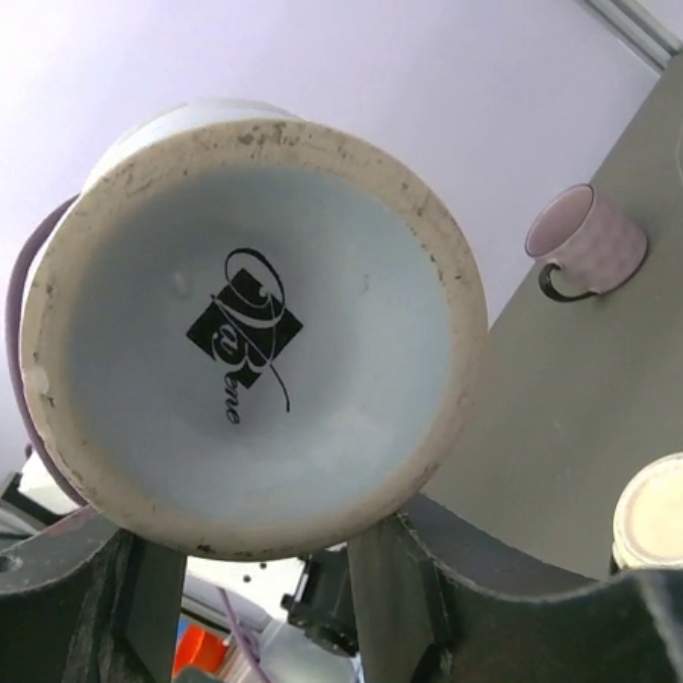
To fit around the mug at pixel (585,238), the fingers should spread 0.109 m.
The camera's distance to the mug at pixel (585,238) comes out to 0.585 m.
